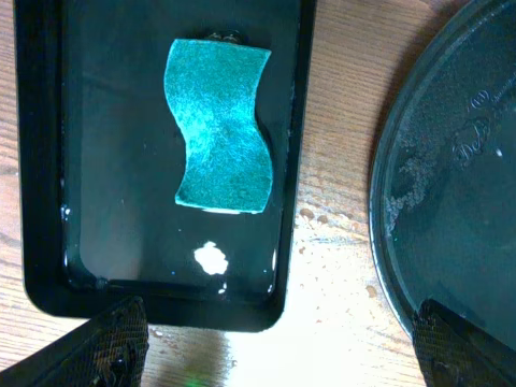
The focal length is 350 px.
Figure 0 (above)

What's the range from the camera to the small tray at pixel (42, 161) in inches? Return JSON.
{"value_in": 10.2}

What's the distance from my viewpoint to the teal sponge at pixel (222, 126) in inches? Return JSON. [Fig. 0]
{"value_in": 9.5}

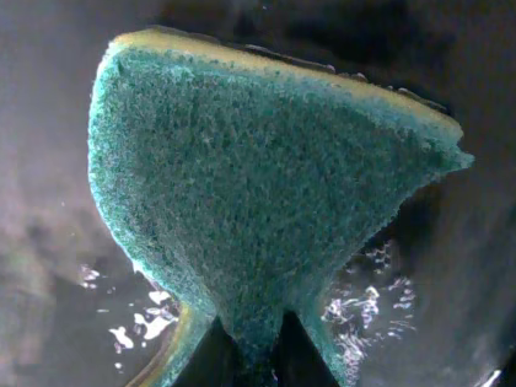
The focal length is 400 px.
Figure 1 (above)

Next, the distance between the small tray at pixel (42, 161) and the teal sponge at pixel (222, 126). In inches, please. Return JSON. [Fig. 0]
{"value_in": 5.3}

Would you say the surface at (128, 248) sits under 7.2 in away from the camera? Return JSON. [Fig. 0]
{"value": false}

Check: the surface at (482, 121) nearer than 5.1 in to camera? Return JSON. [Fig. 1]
{"value": true}

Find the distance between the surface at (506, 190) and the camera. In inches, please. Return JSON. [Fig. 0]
{"value_in": 10.4}

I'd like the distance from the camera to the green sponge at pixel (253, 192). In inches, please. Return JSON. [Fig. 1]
{"value_in": 3.0}

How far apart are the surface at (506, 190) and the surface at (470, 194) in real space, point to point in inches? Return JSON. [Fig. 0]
{"value_in": 1.2}

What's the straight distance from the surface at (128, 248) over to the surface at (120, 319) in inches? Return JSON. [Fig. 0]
{"value_in": 8.6}

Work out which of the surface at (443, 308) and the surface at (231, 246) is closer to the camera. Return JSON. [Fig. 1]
{"value": "surface at (231, 246)"}

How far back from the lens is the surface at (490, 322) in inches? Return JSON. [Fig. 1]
{"value_in": 4.1}

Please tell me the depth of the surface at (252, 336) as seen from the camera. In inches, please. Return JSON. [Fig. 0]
{"value_in": 11.9}

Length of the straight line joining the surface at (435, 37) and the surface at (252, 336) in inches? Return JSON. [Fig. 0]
{"value_in": 10.8}

